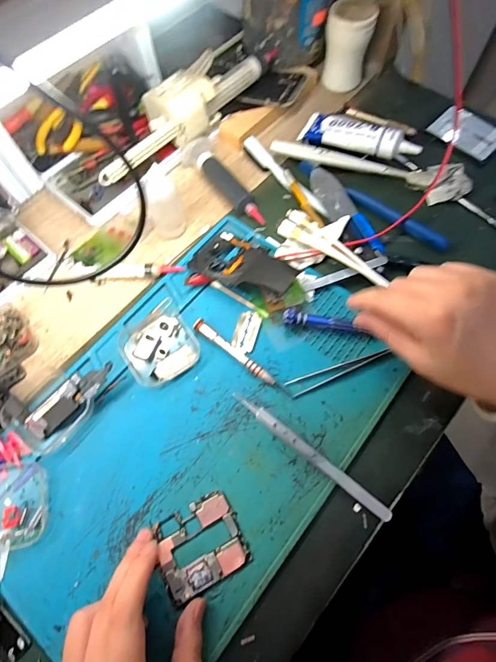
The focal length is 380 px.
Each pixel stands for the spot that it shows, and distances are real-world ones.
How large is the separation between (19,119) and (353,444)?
21.33 inches

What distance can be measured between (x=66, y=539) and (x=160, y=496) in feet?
0.257

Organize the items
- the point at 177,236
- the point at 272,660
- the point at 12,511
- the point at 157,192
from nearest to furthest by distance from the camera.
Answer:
1. the point at 272,660
2. the point at 12,511
3. the point at 157,192
4. the point at 177,236

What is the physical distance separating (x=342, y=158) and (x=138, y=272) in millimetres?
265

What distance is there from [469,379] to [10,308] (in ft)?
1.356

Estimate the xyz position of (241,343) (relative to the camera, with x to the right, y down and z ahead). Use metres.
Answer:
(-0.006, 0.012, 0.363)

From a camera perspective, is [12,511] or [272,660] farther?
[12,511]

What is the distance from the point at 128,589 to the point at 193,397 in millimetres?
150

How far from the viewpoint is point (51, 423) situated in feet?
1.075

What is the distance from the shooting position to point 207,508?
30.7 centimetres

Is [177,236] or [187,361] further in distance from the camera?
[177,236]

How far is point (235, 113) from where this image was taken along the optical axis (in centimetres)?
47.9

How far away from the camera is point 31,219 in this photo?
45.4 cm

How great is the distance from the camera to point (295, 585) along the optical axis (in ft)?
0.938

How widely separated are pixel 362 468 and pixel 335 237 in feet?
0.736

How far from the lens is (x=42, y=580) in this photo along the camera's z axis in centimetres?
29.2

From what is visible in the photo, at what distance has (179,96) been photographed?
0.416 m

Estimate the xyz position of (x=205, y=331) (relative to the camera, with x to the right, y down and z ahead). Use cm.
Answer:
(-4.0, 0.1, 36.2)

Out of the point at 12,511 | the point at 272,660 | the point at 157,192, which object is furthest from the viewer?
the point at 157,192

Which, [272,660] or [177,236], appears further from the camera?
[177,236]

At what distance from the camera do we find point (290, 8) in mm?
445

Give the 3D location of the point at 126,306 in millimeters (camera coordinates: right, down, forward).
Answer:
(-125, -26, 392)

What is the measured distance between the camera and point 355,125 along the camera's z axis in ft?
1.432
